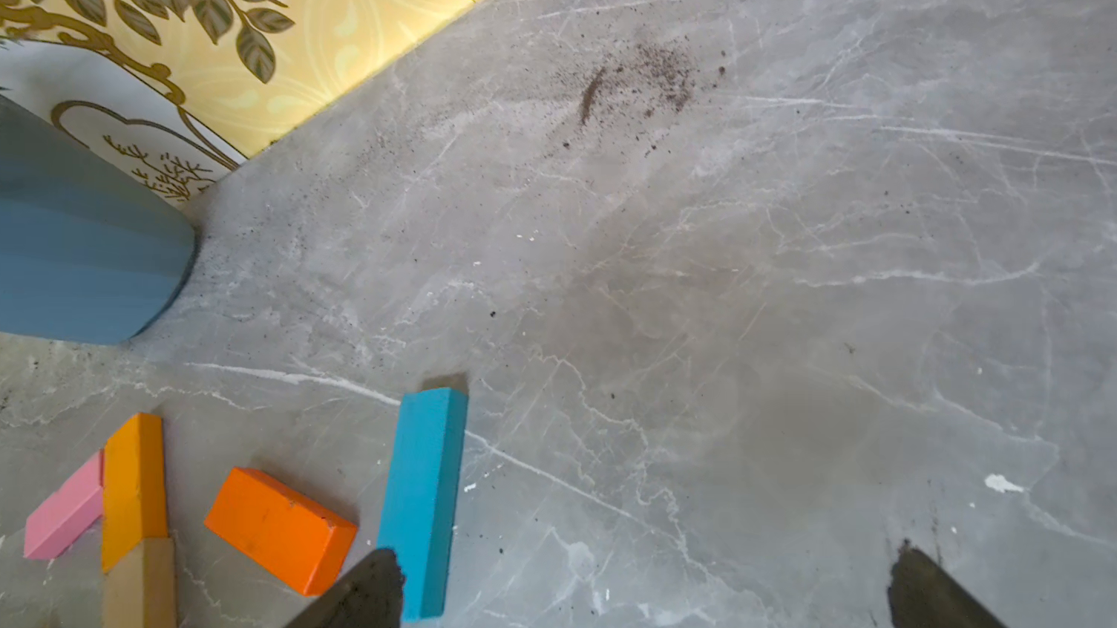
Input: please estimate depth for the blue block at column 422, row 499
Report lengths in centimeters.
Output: 22.2cm
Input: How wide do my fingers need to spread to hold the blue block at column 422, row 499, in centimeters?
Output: 3.3cm
